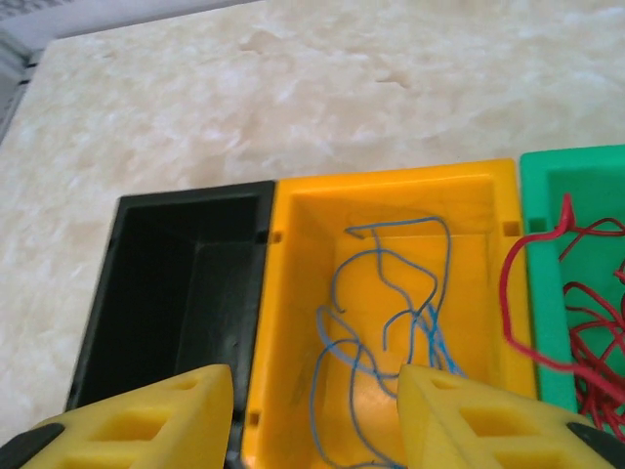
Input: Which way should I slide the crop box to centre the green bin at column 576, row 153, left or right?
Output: right
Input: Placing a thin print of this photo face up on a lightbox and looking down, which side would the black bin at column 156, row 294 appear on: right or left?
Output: left
